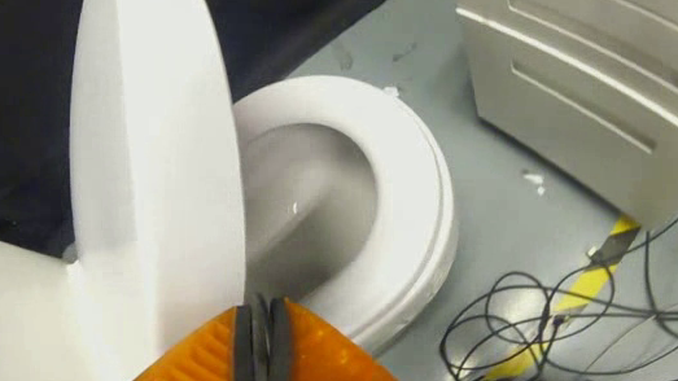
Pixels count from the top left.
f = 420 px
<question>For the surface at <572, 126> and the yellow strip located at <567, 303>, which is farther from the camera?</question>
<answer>the yellow strip located at <567, 303></answer>
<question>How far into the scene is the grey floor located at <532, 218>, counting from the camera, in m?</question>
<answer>about 0.727 meters</answer>
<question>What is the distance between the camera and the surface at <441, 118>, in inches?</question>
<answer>about 33.6 inches</answer>
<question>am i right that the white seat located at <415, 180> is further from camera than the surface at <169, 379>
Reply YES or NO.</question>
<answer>YES</answer>
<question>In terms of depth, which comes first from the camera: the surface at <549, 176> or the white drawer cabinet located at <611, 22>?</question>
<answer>the white drawer cabinet located at <611, 22></answer>
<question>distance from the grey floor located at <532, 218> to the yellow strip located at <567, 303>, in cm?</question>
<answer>about 19.4 centimeters</answer>
